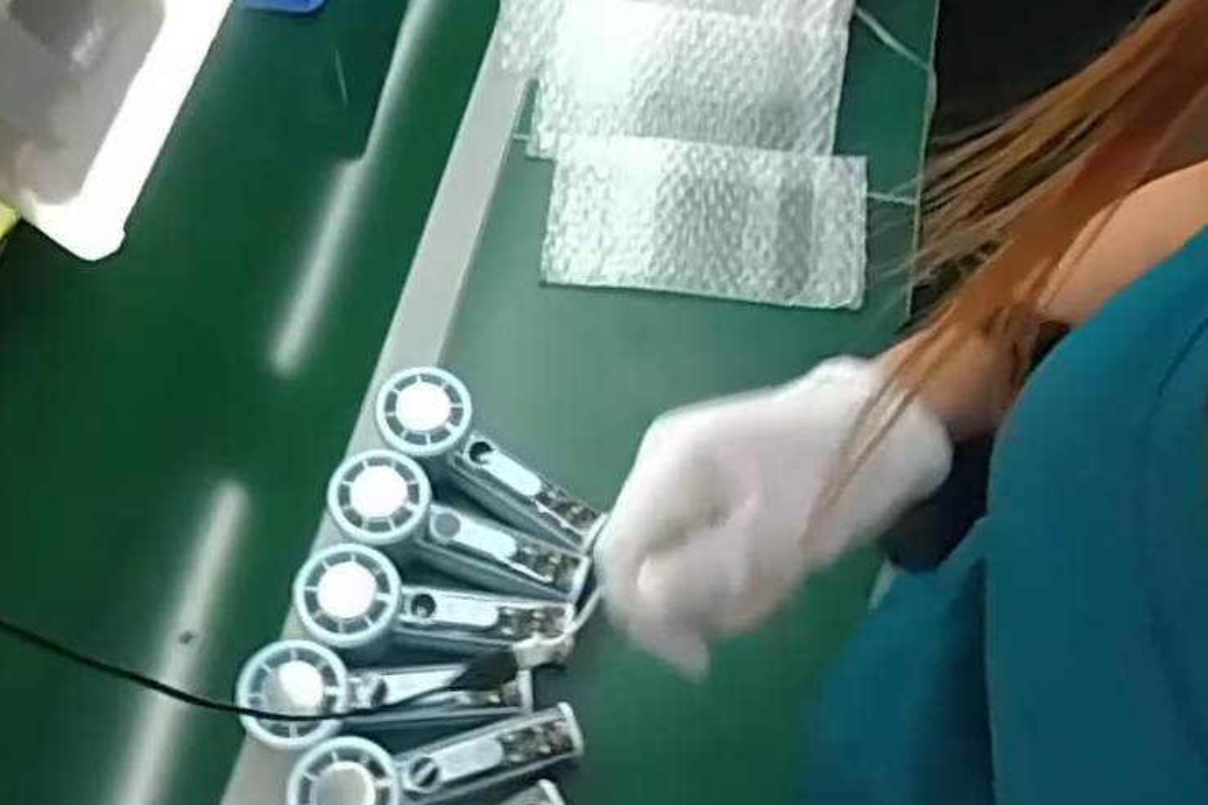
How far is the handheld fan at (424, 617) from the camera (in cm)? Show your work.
Edges: (292, 605), (569, 608)
Physical span: about 15.4 cm
Span in the image = sqrt((569 - 292)^2 + (608 - 605)^2) = 277 px
Focal length: about 1010 px
Depth = focal length * physical span / span in the image = 1010 * 15.4 / 277 = 56.2 cm
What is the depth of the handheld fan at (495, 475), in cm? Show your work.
Edges: (381, 384), (601, 527)
Physical span: about 15.4 cm
Span in the image = sqrt((601 - 381)^2 + (527 - 384)^2) = 262 px
Depth = focal length * physical span / span in the image = 1010 * 15.4 / 262 = 59.4 cm
